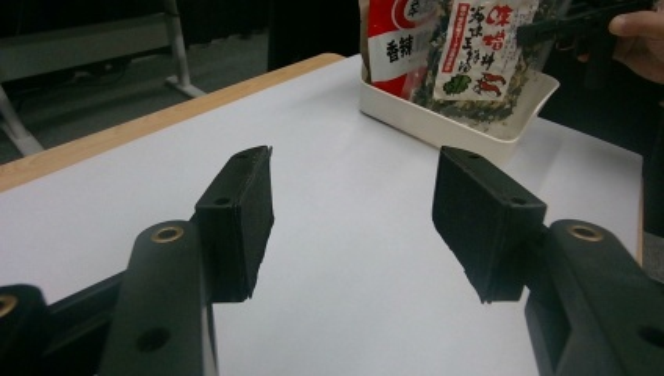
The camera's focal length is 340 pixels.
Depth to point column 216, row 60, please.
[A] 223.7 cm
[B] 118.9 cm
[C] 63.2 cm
A

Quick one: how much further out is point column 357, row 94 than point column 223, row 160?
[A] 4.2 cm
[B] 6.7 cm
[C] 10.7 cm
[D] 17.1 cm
D

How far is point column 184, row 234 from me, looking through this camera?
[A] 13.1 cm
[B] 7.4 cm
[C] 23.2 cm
B

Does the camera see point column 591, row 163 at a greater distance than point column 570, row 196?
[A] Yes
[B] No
A

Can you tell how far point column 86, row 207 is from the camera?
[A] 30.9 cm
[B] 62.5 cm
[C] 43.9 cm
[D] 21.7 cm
A

